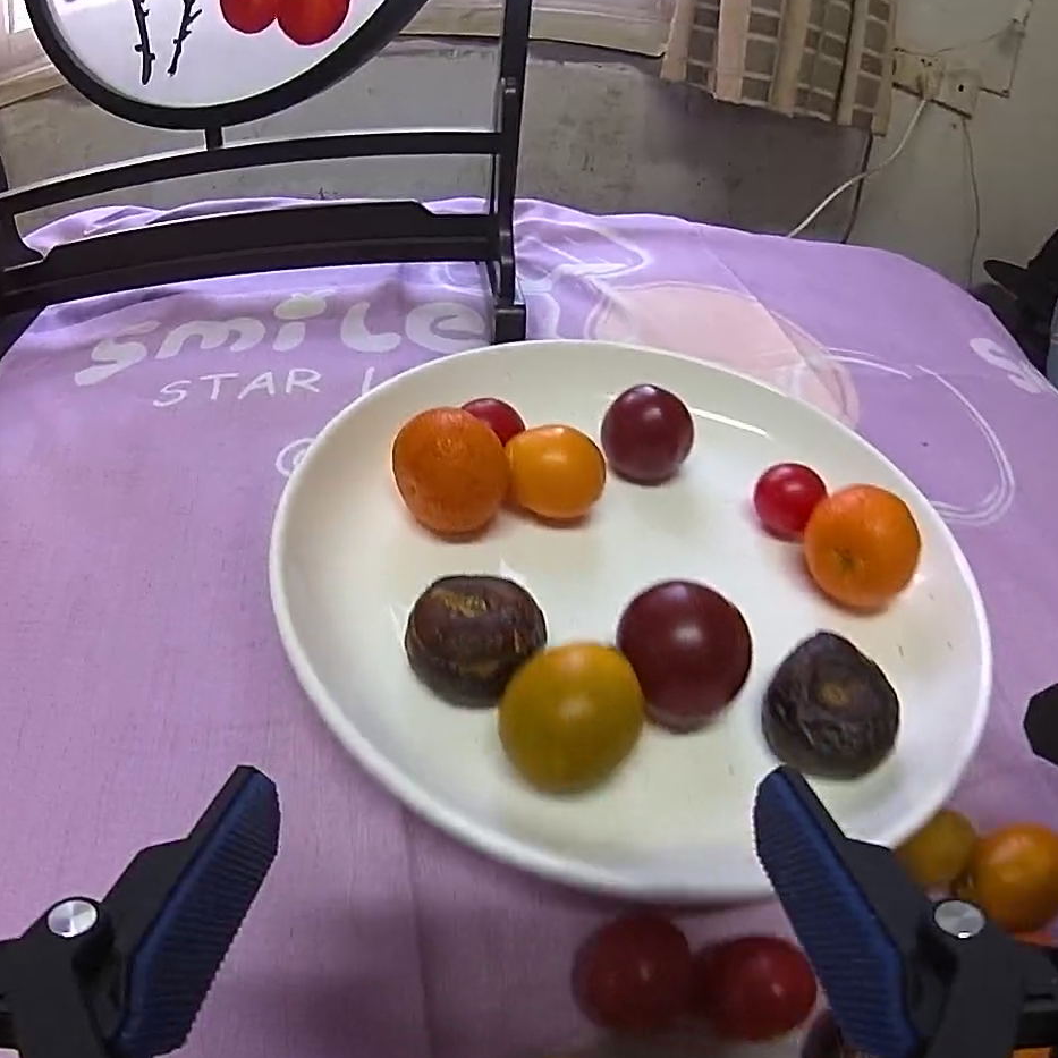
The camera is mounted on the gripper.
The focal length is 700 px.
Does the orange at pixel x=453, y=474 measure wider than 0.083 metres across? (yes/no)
No.
